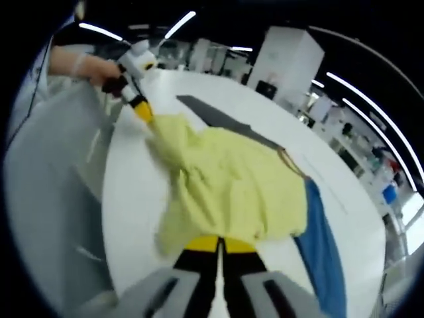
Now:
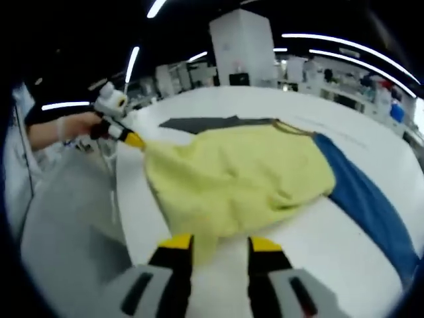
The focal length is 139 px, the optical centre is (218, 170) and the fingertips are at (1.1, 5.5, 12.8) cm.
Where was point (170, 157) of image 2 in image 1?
[176, 137]
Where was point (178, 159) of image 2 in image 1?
[183, 143]
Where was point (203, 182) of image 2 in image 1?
[200, 179]
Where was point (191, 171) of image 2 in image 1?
[192, 163]
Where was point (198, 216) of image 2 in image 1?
[184, 207]
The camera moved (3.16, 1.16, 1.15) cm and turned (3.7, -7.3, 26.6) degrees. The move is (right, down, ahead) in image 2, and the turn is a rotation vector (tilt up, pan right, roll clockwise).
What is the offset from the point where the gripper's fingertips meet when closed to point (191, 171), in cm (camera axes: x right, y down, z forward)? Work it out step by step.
Same point in image 1: (192, 163)
Lens distortion: small
With the camera's turn undone = (192, 163) rotated by (-3.7, 7.3, -26.6) degrees = (211, 180)
Shift in x = 211 - 191 = 20 px
Pixels from centre = 211 - 218 = -7 px
Depth = (focal length * move right - pixels from centre * move ahead) / shift = (139 * 3.16 - (-7) * 1.15) / 20 = (439.24 - (-8.05)) / 20 = 447.29 / 20 = 22.4 cm
Right of the camera = (x - centre x) * depth / focal length = (191 - 218) * 22.4 / 139 = -4.4 cm
Down from the camera = (y - centre y) * depth / focal length = (171 - 170) * 22.4 / 139 = 0.2 cm
From the fingertips = (right, down, depth) - fingertips = (-4.4, 0.2, 22.4) - (1.1, 5.5, 12.8) = (-5.5, -5.3, 9.6) cm
Is that point where the fingertips would close? no
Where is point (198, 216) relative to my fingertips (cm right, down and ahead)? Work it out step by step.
Same point in image 1: (184, 207)
Lens distortion: small
With the camera's turn undone = (184, 207) rotated by (-3.7, 7.3, -26.6) degrees = (223, 223)
Shift in x = 223 - 198 = 25 px
Pixels from centre = 223 - 218 = 5 px
Depth = (focal length * move right - pixels from centre * move ahead) / shift = (139 * 3.16 - 5 * 1.15) / 25 = (439.24 - 5.75) / 25 = 433.49 / 25 = 17.3 cm
Right of the camera: about -2.6 cm
Down from the camera: about 6.0 cm
From the fingertips = (right, down, depth) - fingertips = (-2.6, 6.0, 17.3) - (1.1, 5.5, 12.8) = (-3.7, 0.5, 4.5) cm
Is that point where the fingertips would close? no
